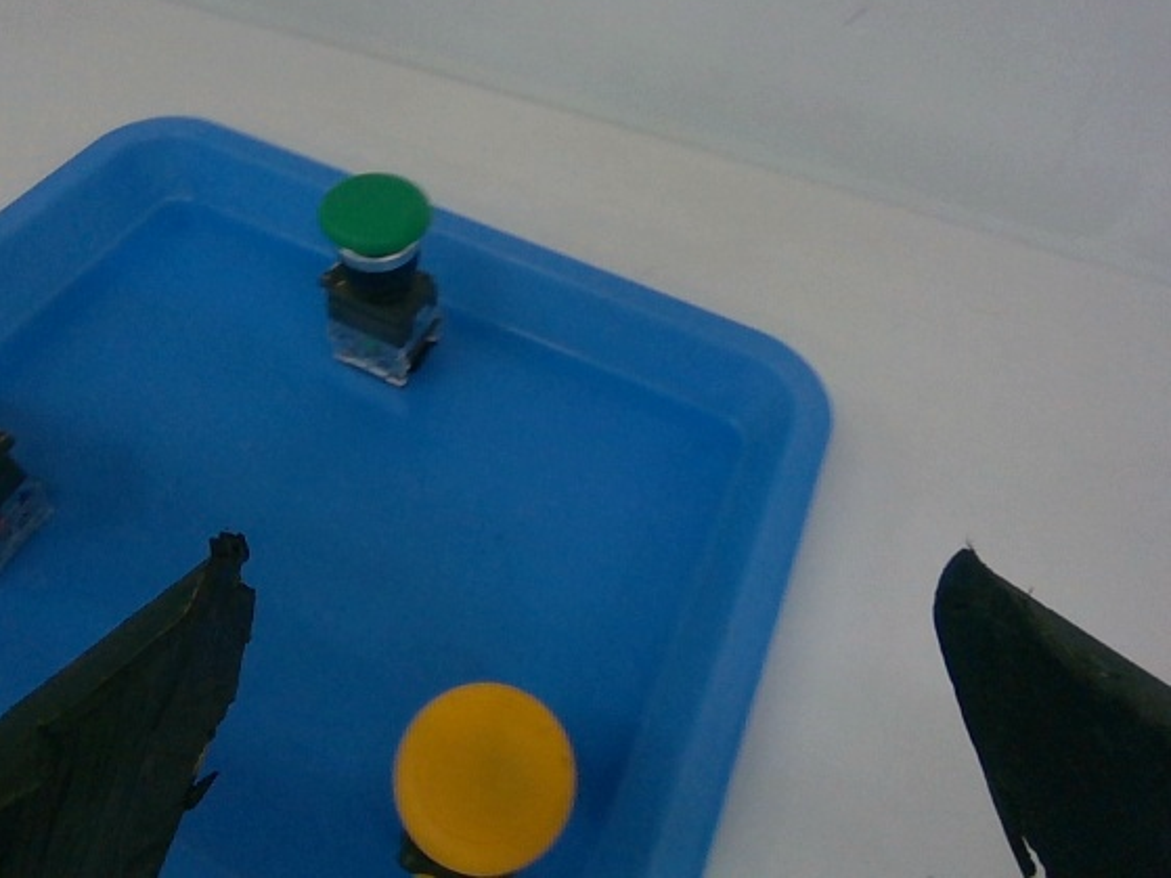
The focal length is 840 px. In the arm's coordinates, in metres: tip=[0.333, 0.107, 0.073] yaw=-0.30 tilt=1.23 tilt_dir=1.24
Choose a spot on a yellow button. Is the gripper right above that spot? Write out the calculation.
Yellow button: pixel (482, 778)
Where the gripper would land: (522, 806)
Offset right in the image ~ -0.008 m
Offset up in the image ~ 0.005 m
Image right, in the arm's axes = (cos(yaw), sin(yaw)) = (cos(-0.30), sin(-0.30)) = (0.955, -0.296)
Image up, in the arm's axes = (-sin(yaw), cos(yaw)) = (0.296, 0.955)
Move = offset right * image right + offset up * image up = -0.008 * (0.955, -0.296) + 0.005 * (0.296, 0.955) = (-0.006, 0.007) m
New position = tip + move = (0.333, 0.107) + (-0.006, 0.007) = (0.327, 0.114) m
Distance to move = sqrt((-0.006)**2 + 0.007**2) = 0.009 m
Lined up (within 0.02 m)? 0.009 < 0.02, so yes
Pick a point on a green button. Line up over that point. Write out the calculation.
Green button: pixel (373, 216)
Where the gripper would land: (522, 806)
Offset right in the image ~ -0.052 m
Offset up in the image ~ 0.178 m
Image right, in the arm's axes = (cos(yaw), sin(yaw)) = (cos(-0.30), sin(-0.30)) = (0.955, -0.296)
Image up, in the arm's axes = (-sin(yaw), cos(yaw)) = (0.296, 0.955)
Move = offset right * image right + offset up * image up = -0.052 * (0.955, -0.296) + 0.178 * (0.296, 0.955) = (0.003, 0.185) m
New position = tip + move = (0.333, 0.107) + (0.003, 0.185) = (0.336, 0.292) m
Distance to move = sqrt(0.003**2 + 0.185**2) = 0.185 m
Lined up before the move (within 0.02 m)? 0.185 >= 0.02, so no
